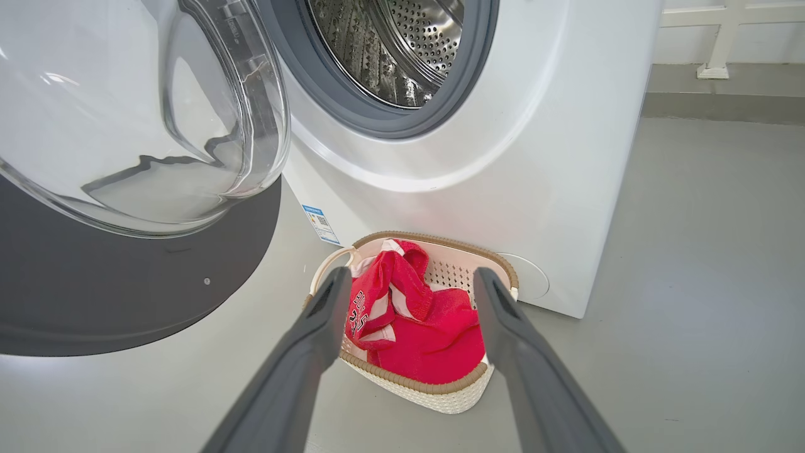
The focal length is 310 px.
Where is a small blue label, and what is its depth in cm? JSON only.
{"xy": [321, 223], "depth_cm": 72.2}
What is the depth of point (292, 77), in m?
0.48
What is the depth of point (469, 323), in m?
0.43
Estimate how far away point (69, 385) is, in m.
0.66
